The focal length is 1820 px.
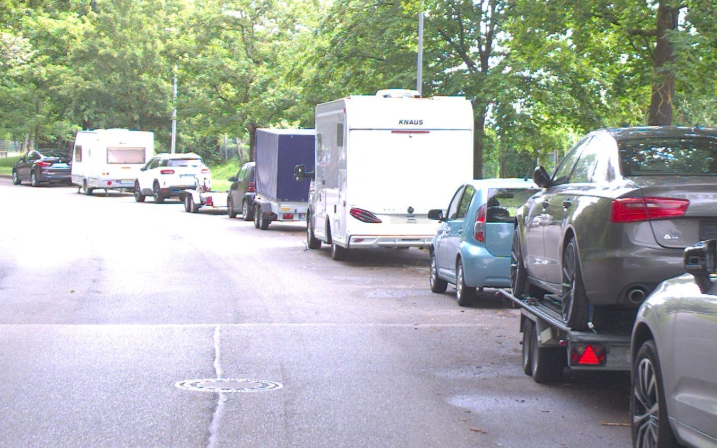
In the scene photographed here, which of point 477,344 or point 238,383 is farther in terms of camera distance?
point 477,344

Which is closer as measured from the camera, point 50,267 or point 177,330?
point 177,330

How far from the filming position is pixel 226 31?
206 ft

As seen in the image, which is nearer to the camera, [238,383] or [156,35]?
[238,383]

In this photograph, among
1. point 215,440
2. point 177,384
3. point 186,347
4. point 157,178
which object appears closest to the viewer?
point 215,440

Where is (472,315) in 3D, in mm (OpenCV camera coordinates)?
(1257, 1008, 20119)

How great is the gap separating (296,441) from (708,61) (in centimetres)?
2478

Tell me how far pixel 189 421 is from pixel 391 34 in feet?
101

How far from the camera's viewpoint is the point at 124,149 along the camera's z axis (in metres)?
68.5

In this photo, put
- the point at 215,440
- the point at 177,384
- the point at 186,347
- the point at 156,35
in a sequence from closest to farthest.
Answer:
1. the point at 215,440
2. the point at 177,384
3. the point at 186,347
4. the point at 156,35

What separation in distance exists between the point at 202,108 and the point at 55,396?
53.9 m

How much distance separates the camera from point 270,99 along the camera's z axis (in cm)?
5899

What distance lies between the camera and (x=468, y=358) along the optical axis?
1545 centimetres

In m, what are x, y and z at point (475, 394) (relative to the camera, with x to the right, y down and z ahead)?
(0.83, 1.21, 12.94)

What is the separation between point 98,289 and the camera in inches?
946

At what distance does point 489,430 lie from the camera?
1116cm

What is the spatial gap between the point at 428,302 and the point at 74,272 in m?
7.45

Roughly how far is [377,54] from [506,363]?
30.0m

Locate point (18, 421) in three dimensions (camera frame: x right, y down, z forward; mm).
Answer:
(-2069, 1196, 11109)

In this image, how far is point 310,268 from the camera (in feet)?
96.0

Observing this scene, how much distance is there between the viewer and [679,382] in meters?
8.60

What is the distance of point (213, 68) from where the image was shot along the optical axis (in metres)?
66.4

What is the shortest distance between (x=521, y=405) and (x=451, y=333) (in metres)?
5.39
